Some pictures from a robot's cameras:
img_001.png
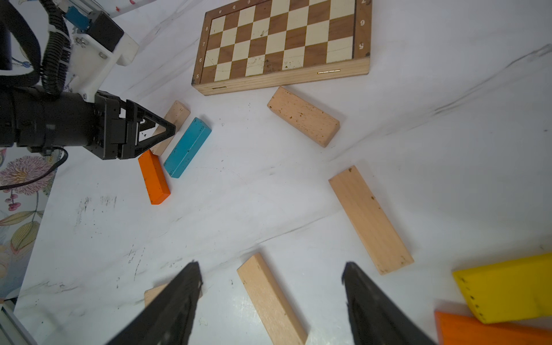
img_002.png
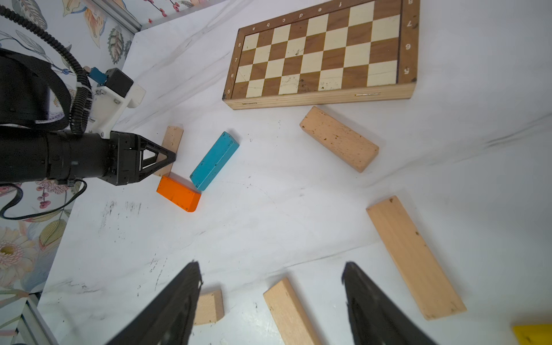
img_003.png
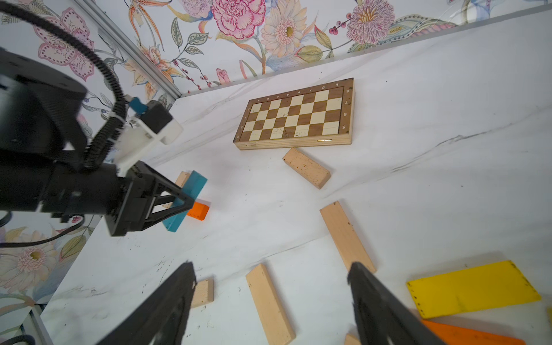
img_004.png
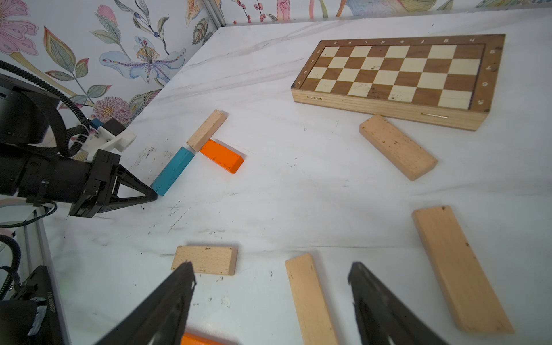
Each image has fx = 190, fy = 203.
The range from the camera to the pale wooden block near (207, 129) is 37.6cm.
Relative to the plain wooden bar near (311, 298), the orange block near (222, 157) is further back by 14.0cm.
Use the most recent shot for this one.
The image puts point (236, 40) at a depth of 55.9cm.
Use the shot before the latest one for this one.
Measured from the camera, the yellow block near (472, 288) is 17.9cm away.
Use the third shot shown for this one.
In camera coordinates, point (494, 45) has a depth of 29.8cm.
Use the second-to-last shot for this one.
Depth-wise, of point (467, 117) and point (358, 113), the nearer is point (467, 117).
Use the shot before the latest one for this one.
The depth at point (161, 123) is 23.3cm.
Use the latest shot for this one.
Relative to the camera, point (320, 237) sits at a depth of 22.4cm.
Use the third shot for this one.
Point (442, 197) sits 23.6cm from the camera.
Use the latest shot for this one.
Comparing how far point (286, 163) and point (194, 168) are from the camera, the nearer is point (286, 163).
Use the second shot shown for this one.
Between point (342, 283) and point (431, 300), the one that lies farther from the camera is point (342, 283).
